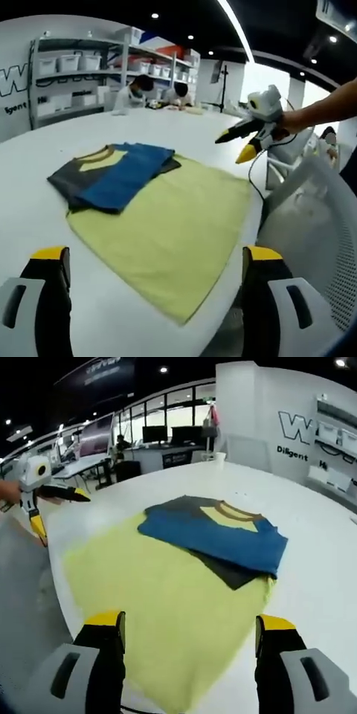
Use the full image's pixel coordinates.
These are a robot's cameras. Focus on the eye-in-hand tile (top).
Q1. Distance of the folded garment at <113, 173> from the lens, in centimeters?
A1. 34.2 centimeters

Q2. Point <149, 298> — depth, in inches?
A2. 5.5 inches

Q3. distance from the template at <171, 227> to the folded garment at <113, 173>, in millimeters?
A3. 192 millimeters

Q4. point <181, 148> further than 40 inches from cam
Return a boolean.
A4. false

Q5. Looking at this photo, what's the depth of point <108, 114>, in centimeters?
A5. 102.7 centimeters

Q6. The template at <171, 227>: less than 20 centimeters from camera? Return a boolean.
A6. false

